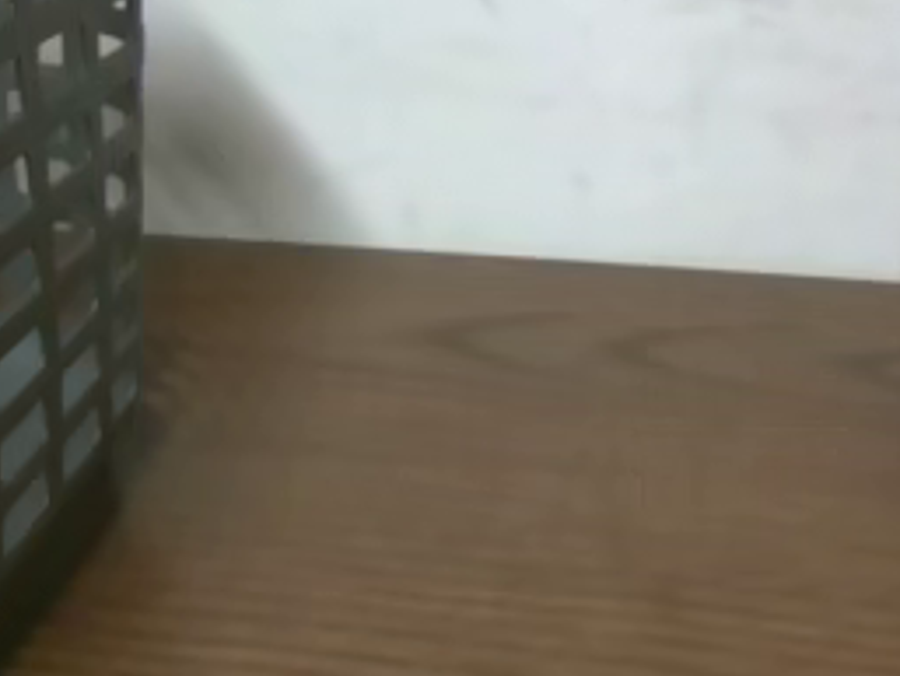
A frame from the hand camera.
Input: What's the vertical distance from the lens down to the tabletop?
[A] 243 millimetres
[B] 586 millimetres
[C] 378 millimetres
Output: A
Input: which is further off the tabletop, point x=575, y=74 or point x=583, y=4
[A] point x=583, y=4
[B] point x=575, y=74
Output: A
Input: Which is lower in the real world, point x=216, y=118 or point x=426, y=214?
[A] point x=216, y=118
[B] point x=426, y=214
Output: B
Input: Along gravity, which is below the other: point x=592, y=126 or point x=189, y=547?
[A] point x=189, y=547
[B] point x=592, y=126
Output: A
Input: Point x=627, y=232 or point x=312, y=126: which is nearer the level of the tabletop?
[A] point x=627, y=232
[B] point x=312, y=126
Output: A
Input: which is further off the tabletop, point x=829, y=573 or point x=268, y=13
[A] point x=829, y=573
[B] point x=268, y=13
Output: B
